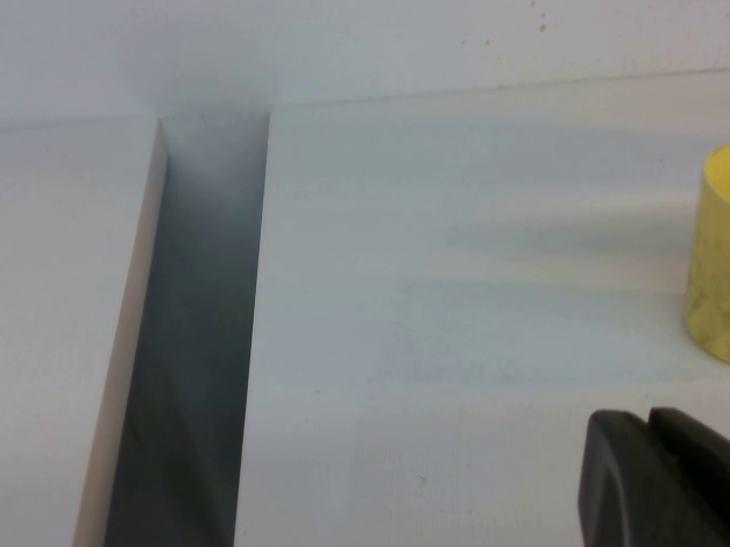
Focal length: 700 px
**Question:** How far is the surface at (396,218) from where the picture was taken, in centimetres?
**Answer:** 42.4 cm from the camera.

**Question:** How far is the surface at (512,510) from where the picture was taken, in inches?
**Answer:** Depth: 10.6 in.

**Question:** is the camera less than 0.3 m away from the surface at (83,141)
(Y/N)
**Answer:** N

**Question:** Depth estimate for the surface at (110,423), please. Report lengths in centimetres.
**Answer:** Estimated at 33.3 cm.

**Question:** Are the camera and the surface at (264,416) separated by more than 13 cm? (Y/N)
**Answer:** Y

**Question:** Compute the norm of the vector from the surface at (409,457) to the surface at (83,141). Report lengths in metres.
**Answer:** The distance is about 0.386 m.

